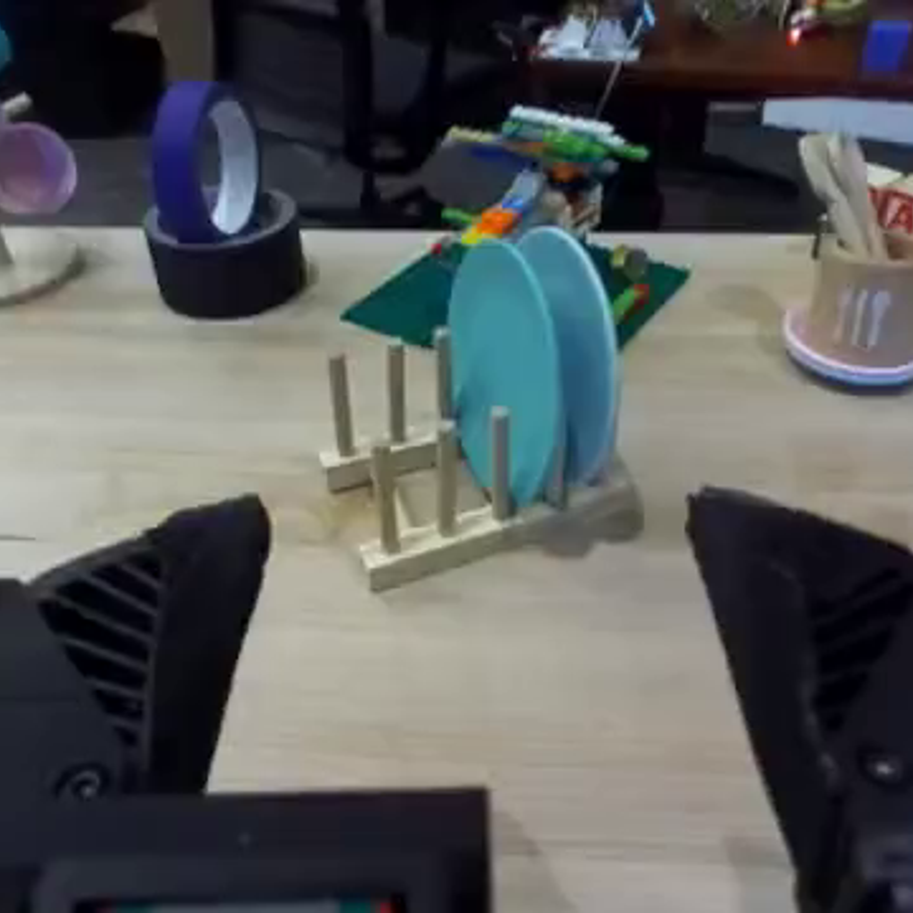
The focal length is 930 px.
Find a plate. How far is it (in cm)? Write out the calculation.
Location: (503, 338)
Edges: (497, 241), (514, 499)
Size in the image = √((514 - 497)² + (499 - 241)²) = 259 px
Real size ≈ 10.7 cm
Distance from the camera = focal length × real size / size in the image = 930 × 10.7 / 259 = 38.4 cm
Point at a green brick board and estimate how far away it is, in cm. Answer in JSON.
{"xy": [396, 313], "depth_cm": 56.3}
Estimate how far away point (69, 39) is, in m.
2.70
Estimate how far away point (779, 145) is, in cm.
277.6
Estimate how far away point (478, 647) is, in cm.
36.7
